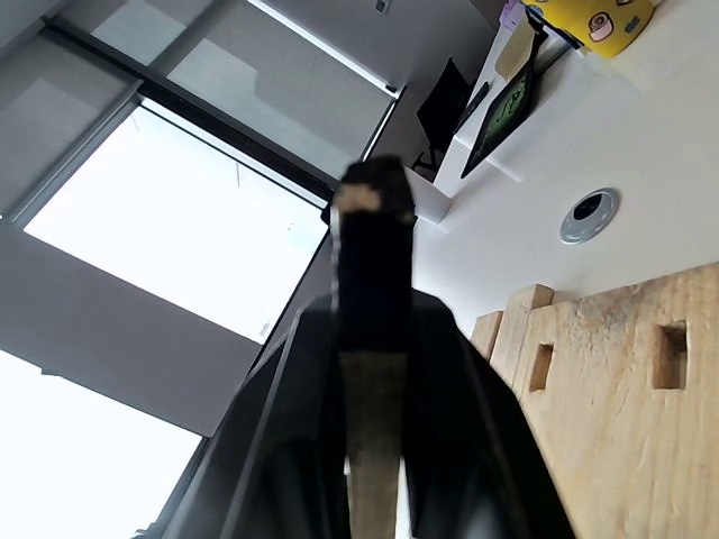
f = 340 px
Tell me how far into the scene pixel (677,438) sits, measured from the camera. Report lengths in centimeters. No need to be exact.
15 centimetres
For this image, determine the depth of pixel (560,229). Report lengths in centimeters. No need to be exact.
35 centimetres
Pixel (636,440) to pixel (651,421), how far? Report lengths in centimeters. No need to be exact.
1 centimetre
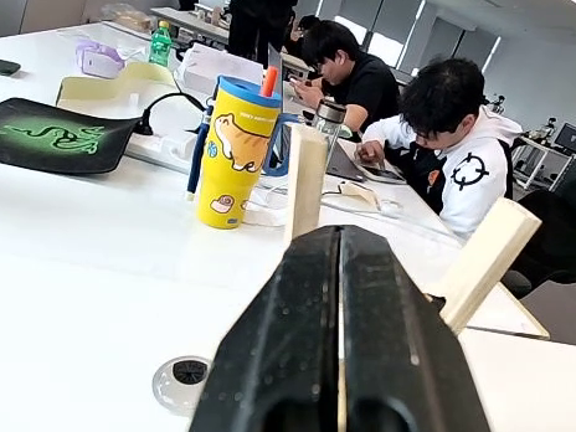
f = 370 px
Tell me how far into the scene pixel (109,373) sits, measured from the camera. Report lengths in centimeters. No need to be exact.
32 centimetres
For this image, determine the depth of pixel (514,312). Report lengths in centimeters. No need to be exact.
60 centimetres
Pixel (514,312) to pixel (22,251), how far? Report lengths in centimeters. No need to be exact.
69 centimetres
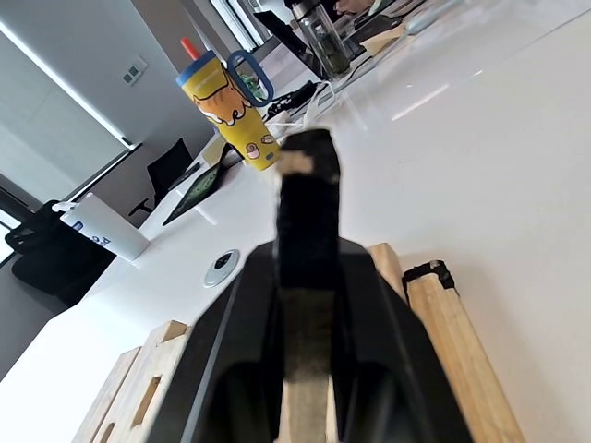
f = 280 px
Tell me how far into the scene pixel (378,276) sits, measured from the camera. Report lengths in centimeters. No need to be exact.
8 centimetres
For this image, determine the depth of pixel (561,249). Report lengths in centimeters. No need to be exact.
14 centimetres
Pixel (559,99) to pixel (520,162), how far? Report lengths in centimeters. No need to be exact.
7 centimetres
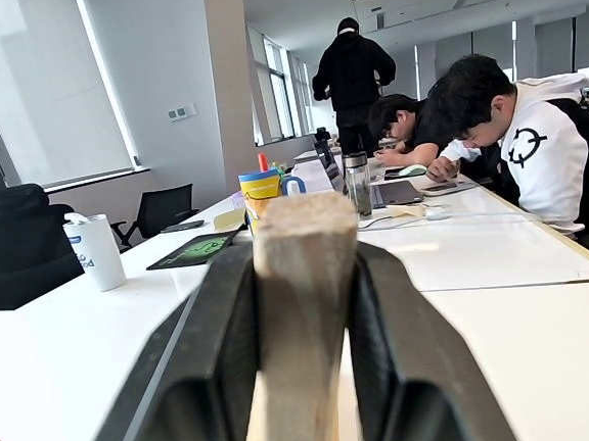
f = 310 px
Tell me how far into the scene pixel (545,350) sits, measured from the camera. Report lengths in centimeters. No need to be exact.
30 centimetres
For this image, determine the depth of pixel (300,209). Report lengths in centimeters. No need to be exact.
8 centimetres
Pixel (43,355) to pixel (273,436), how far? Report lengths in centimeters. No need to be exact.
58 centimetres
